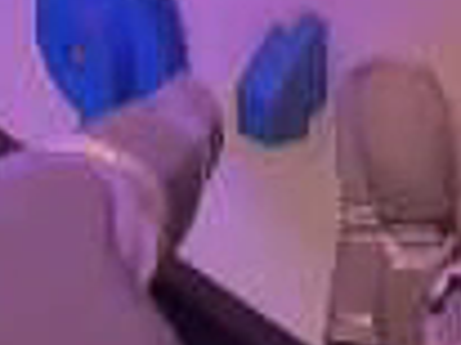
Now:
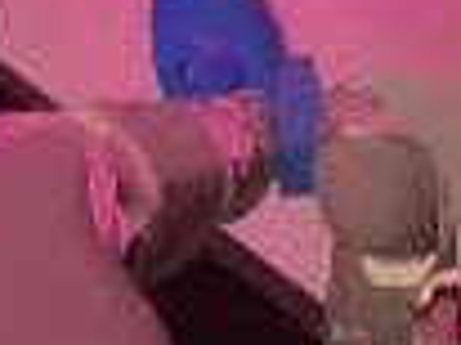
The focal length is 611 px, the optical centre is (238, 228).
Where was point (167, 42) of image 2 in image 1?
[51, 18]
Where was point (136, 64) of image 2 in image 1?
[24, 47]
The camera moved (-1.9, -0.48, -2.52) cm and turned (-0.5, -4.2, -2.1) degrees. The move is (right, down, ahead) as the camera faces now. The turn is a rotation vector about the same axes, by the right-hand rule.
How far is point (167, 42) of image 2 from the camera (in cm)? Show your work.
Same point in image 1: (51, 18)
Lens distortion: too large to triangulate
Depth by eye ≈ 20.2 cm
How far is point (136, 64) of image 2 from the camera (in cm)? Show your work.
Same point in image 1: (24, 47)
Lens distortion: too large to triangulate
Depth by eye ≈ 25.6 cm
